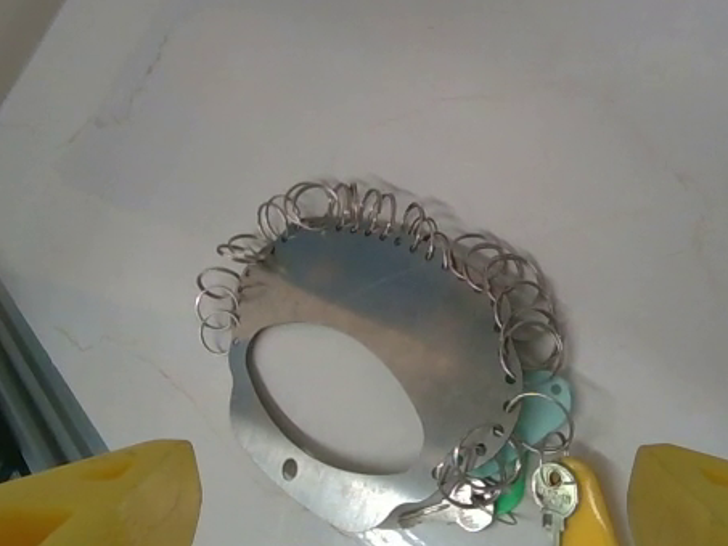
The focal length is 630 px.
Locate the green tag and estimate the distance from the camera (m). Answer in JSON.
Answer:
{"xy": [539, 413], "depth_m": 0.217}

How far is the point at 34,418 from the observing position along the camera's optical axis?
411mm

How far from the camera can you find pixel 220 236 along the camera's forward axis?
0.355 meters

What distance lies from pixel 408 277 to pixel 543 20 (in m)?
0.129

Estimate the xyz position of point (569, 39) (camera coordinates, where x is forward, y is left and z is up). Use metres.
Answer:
(0.260, -0.088, 0.100)

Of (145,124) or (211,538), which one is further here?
(145,124)

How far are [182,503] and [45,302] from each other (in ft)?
1.314

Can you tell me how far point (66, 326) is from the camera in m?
0.419

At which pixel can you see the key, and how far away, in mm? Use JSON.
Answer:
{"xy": [550, 497], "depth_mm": 208}

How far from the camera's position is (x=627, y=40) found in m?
0.244

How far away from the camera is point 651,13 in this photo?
0.790 ft

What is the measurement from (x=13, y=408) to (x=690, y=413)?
0.405m

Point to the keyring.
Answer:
(330, 328)

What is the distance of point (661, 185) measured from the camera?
220 millimetres

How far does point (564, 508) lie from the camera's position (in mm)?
203

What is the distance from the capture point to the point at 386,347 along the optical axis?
0.866 feet

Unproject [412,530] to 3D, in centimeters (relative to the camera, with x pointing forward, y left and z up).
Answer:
(24.1, -1.8, -9.7)

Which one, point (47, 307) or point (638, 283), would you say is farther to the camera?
point (47, 307)

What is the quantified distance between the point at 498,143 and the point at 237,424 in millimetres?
176

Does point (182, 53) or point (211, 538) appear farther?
point (182, 53)
